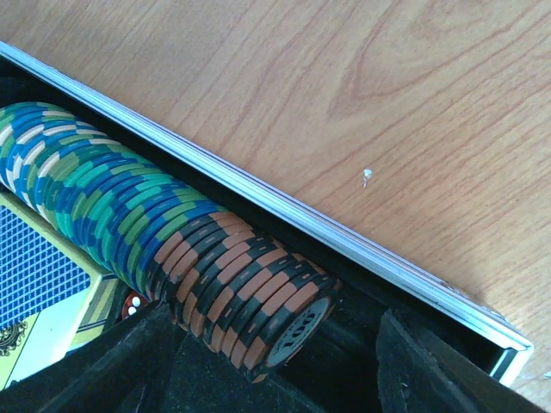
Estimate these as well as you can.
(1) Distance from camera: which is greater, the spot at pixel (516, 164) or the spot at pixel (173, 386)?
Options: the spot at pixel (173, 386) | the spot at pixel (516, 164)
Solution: the spot at pixel (173, 386)
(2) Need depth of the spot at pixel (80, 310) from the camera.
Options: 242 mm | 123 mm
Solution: 123 mm
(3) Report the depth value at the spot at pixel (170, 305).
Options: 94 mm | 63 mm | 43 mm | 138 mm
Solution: 94 mm
